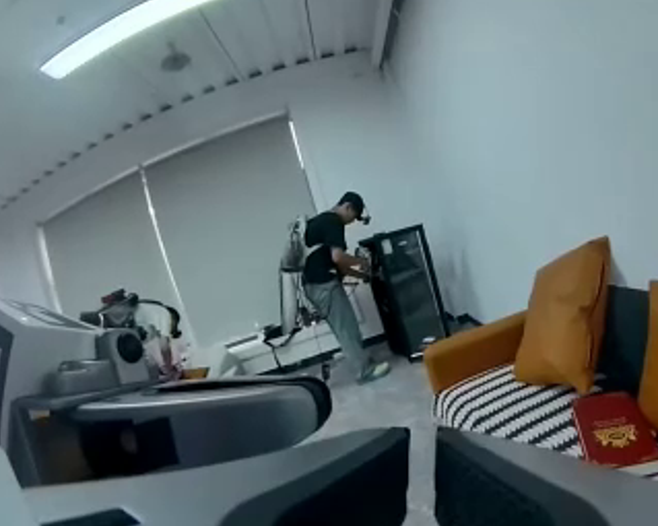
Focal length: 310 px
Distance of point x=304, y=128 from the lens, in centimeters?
300.5 centimeters
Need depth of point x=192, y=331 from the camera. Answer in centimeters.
337.6 centimeters
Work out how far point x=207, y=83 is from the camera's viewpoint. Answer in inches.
113.0 inches
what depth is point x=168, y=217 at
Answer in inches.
130.3 inches
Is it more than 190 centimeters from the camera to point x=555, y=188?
nope
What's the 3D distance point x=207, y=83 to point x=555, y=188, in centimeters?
313.6 centimeters
